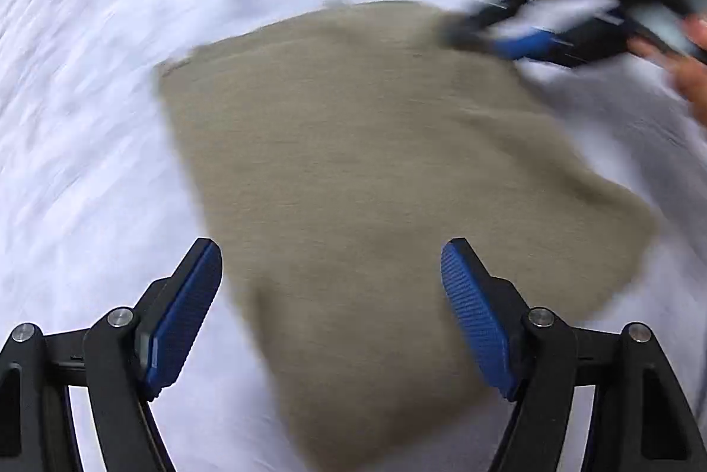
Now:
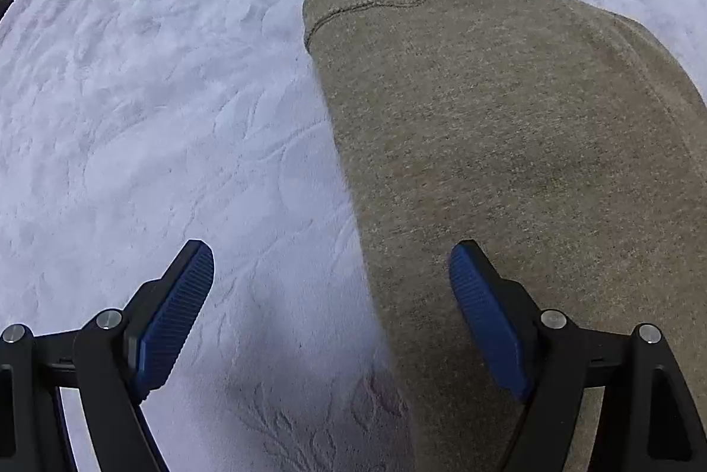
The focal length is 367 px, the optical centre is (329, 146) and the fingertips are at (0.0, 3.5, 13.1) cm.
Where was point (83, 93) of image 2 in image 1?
[33, 168]
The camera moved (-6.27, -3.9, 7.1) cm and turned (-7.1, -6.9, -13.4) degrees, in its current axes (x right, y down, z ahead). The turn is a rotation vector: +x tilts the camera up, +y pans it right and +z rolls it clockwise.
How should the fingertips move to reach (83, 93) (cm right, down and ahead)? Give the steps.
In image 1: (33, 168)
Lens distortion: too large to triangulate
Estimated depth ≈ 24.5 cm
Right of the camera ≈ -19.7 cm
Down from the camera ≈ -4.2 cm
From the fingertips = (right, down, depth) - fingertips = (-19.7, -4.2, 24.5) - (0.0, 3.5, 13.1) = (-19.7, -7.7, 11.4) cm
Would closing now pinch that exact spot? no
